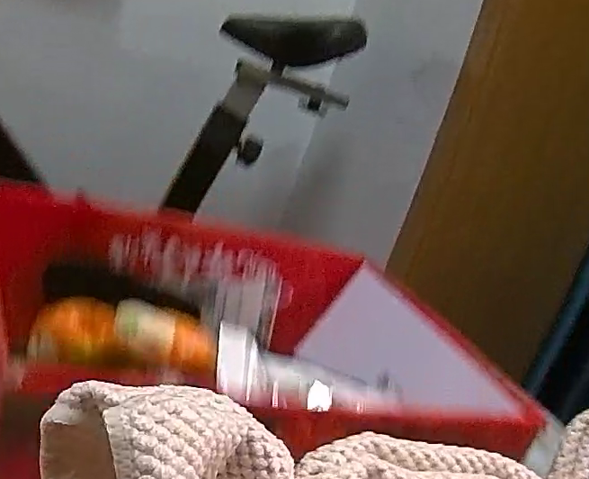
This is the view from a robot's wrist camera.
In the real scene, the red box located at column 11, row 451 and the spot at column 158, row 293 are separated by 6.8 in, point to point.
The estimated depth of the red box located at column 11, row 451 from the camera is 8.9 in.
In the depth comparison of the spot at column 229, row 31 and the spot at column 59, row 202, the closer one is the spot at column 59, row 202.
